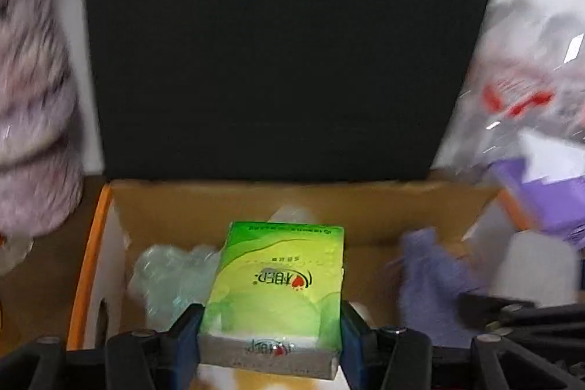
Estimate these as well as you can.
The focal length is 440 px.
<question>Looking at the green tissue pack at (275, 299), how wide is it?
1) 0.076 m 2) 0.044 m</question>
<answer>2)</answer>
